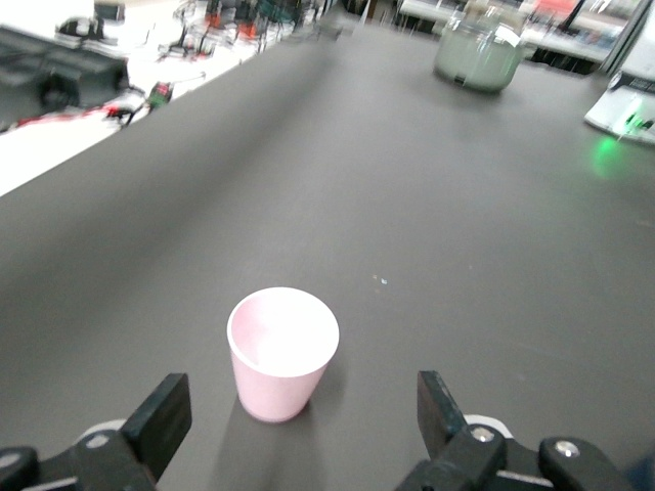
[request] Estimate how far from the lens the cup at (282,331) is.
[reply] Roughly 31.3 cm from the viewpoint.
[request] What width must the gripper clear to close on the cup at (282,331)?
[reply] Close to 7.1 cm.
